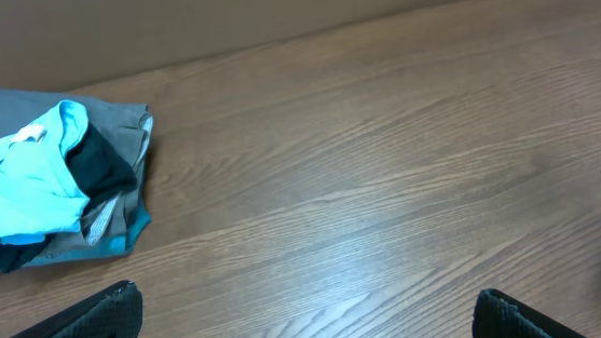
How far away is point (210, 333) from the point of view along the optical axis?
0.47m

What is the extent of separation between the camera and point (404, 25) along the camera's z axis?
770 millimetres

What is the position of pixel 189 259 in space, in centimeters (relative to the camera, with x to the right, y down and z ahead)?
(-16.3, 13.3, 51.6)

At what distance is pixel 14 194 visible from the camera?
0.41m

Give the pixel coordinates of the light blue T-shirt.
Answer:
[17,192]

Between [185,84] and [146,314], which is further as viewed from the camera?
[185,84]

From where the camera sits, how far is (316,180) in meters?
0.58

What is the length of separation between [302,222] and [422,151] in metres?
0.24

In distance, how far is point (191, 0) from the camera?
0.61m

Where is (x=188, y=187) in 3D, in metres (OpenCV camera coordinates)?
(-0.182, 0.030, 0.576)

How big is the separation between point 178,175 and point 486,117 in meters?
0.56

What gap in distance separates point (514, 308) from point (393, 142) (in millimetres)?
555

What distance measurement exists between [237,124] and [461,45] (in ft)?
1.63

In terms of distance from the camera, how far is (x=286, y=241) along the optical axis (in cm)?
52.7

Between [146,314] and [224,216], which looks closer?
[146,314]

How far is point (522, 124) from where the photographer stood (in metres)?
0.63

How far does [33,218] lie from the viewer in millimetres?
406

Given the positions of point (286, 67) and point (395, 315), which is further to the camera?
point (286, 67)
